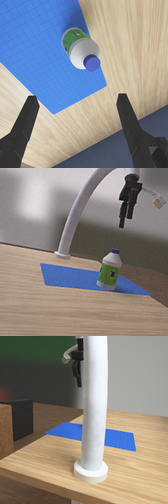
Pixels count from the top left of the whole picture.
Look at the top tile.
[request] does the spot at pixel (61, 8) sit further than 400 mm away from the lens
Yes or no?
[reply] no
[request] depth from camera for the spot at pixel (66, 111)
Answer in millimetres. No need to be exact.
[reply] 493
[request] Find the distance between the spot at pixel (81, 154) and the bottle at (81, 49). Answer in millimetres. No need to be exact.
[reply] 661
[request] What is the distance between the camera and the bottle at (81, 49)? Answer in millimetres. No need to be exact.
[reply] 245
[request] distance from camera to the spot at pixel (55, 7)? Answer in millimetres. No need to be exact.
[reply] 282
